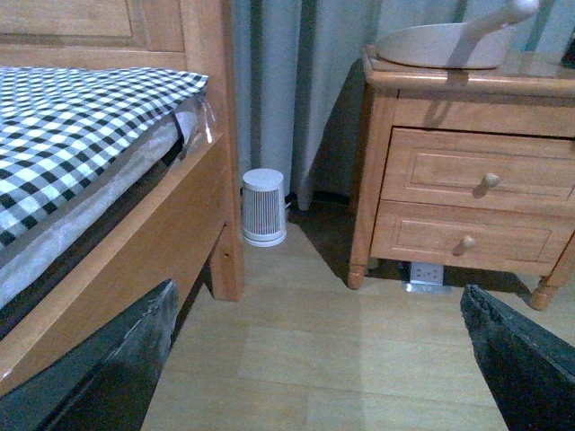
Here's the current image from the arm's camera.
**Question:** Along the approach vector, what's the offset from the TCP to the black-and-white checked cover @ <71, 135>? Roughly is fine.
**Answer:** 0.21 m.

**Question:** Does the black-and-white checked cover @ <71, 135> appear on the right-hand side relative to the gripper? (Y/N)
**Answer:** N.

